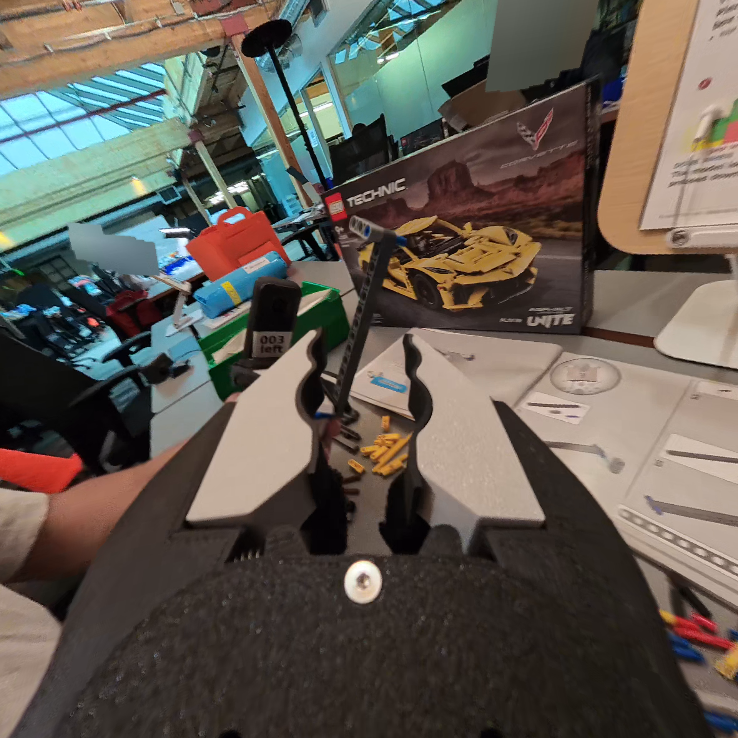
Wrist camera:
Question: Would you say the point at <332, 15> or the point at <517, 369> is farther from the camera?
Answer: The point at <332, 15>.

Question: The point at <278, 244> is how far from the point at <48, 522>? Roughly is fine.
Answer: About 135 cm.

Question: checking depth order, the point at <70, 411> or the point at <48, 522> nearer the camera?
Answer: The point at <48, 522>.

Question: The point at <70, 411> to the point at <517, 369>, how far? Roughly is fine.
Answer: About 148 cm.

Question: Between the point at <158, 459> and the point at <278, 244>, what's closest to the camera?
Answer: The point at <158, 459>.

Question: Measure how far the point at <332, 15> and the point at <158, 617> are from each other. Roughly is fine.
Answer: About 640 cm.

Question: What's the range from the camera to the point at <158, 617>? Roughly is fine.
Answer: About 5 cm.

